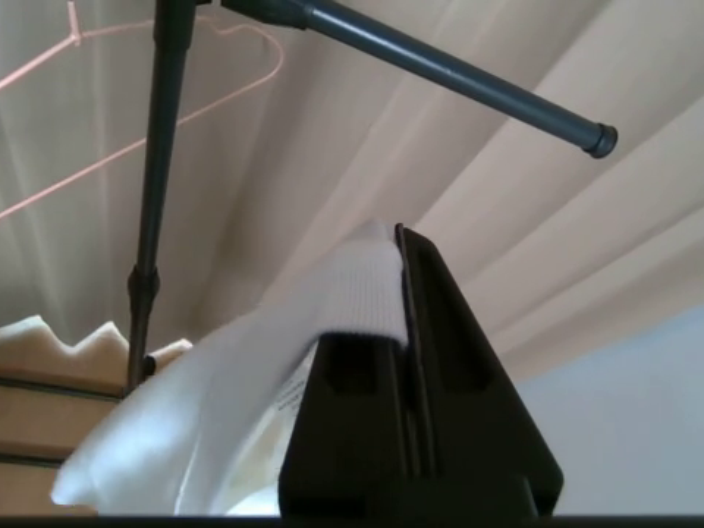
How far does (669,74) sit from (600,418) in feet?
2.711

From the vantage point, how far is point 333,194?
0.732m

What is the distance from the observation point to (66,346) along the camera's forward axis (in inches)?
48.69

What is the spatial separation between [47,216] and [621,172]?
2.952 feet

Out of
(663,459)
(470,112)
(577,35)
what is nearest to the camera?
(577,35)

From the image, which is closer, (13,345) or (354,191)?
(354,191)

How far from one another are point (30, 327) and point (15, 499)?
40.7 cm

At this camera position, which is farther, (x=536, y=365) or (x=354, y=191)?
(x=536, y=365)

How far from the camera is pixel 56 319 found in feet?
3.751

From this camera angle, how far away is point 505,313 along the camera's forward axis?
1047 mm

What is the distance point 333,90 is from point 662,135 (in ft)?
1.405

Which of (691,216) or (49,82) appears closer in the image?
(49,82)

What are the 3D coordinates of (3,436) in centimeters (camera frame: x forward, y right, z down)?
(108.4, -79.7, 39.5)

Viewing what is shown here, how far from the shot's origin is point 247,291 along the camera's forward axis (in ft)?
3.359

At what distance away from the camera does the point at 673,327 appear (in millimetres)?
988

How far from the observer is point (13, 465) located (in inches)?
42.08

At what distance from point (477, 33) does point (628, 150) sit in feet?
0.928

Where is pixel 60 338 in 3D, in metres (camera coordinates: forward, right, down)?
(1.225, -0.750, 0.191)

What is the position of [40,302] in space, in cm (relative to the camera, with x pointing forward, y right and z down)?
(114.9, -75.3, 9.4)

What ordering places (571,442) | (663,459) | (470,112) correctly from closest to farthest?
(470,112) → (663,459) → (571,442)

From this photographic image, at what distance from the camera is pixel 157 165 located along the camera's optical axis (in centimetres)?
38.8

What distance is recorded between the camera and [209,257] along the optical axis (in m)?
1.007

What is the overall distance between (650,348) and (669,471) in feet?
0.807
